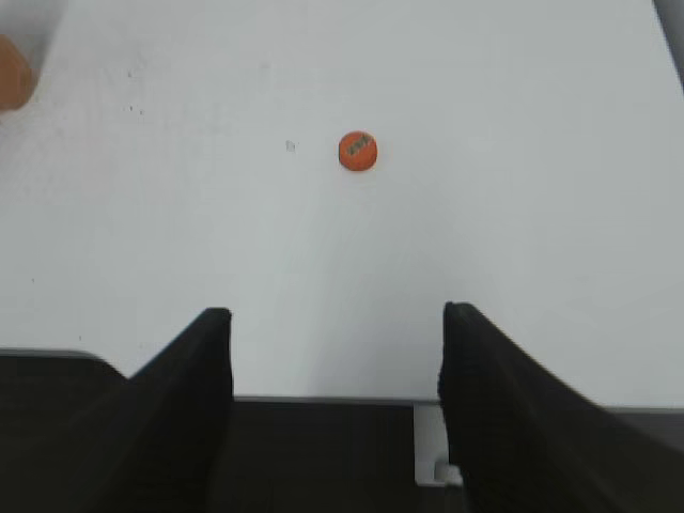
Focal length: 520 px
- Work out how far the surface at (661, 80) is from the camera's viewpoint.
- About 42.7 cm.
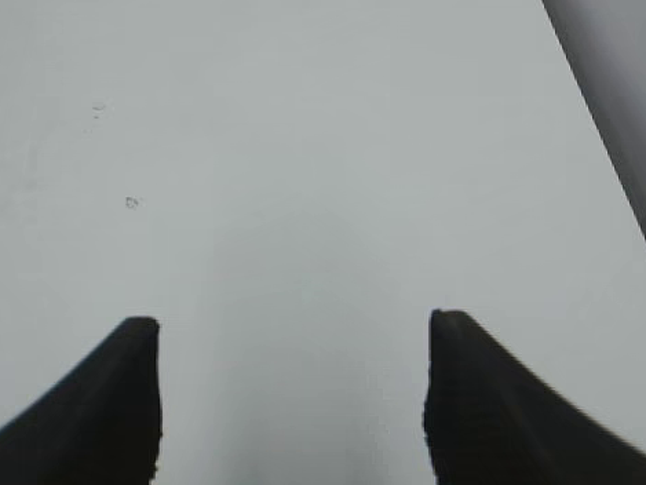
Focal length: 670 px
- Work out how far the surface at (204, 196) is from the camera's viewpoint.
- About 40.7 cm.
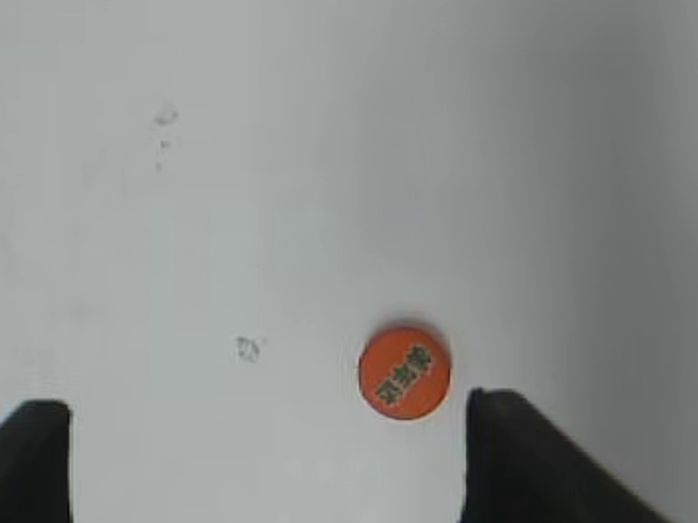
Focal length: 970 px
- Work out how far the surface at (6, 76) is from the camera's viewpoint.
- About 33.0 cm.
